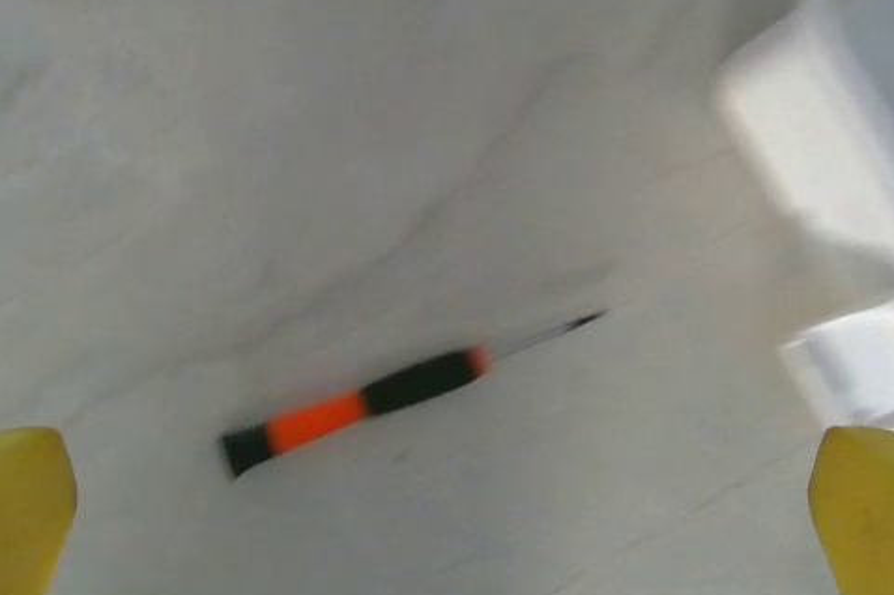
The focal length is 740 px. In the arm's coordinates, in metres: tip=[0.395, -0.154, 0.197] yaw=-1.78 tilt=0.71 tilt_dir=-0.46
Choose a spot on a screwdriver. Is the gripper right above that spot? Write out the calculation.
Screwdriver: pixel (432, 377)
Spot straight below the gripper: (338, 400)
Offset right in the picture ≈ 0.033 m
Offset up in the picture ≈ 0.008 m
Picture right, in the arm's axes = (cos(yaw), sin(yaw)) = (cos(-1.78), sin(-1.78)) = (-0.208, -0.978)
Picture up, in the arm's axes = (-sin(yaw), cos(yaw)) = (0.978, -0.208)
Move = offset right × picture right + offset up × picture up = 0.033 × (-0.208, -0.978) + 0.008 × (0.978, -0.208) = (0.001, -0.034) m
New position = tip + move = (0.395, -0.154) + (0.001, -0.034) = (0.396, -0.188) m
Length of the move = √(0.001² + (-0.034)²) = 0.034 m
Lined up (within 0.02 m)? 0.034 ≥ 0.02, so no
